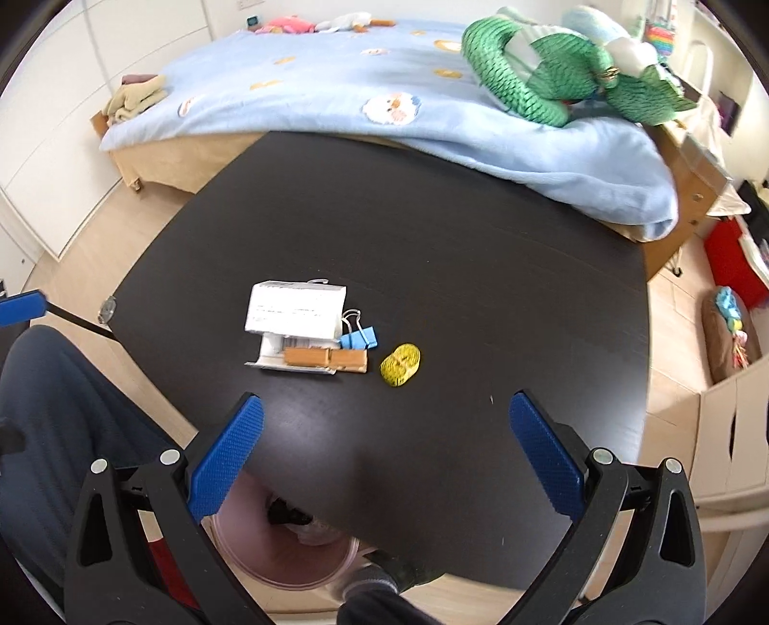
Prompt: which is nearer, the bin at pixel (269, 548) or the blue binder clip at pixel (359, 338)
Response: the blue binder clip

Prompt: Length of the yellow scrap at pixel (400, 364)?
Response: about 3.3 cm

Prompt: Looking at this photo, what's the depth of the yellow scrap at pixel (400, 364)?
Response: about 20.1 cm

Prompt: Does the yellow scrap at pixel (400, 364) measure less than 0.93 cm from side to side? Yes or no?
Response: no

